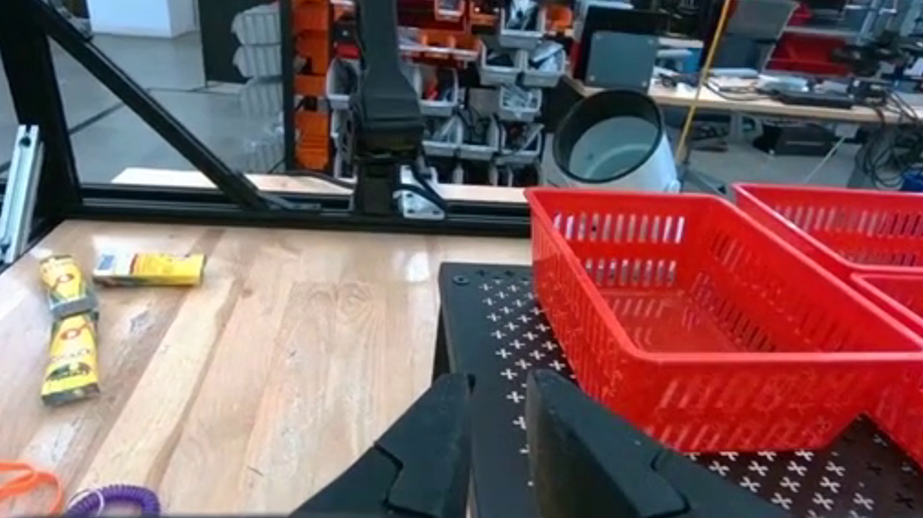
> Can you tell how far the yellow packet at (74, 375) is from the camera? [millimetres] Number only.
420
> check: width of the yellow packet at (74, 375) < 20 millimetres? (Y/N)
N.
